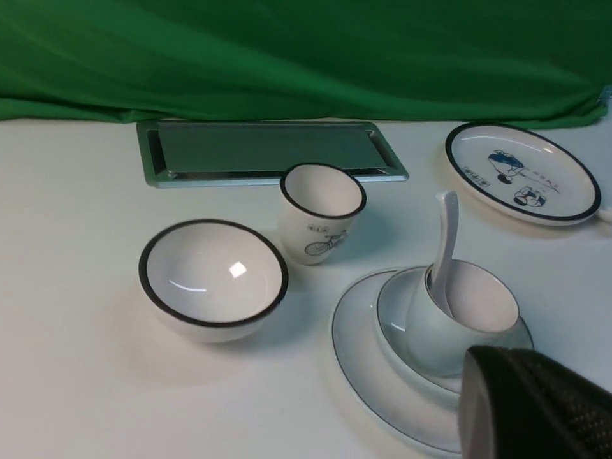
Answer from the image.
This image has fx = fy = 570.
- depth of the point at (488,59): 76.4 centimeters.
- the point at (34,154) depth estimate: 57.7 centimeters.
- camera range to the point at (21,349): 41.4 centimeters.
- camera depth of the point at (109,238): 51.5 centimeters.
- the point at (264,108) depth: 69.8 centimeters.
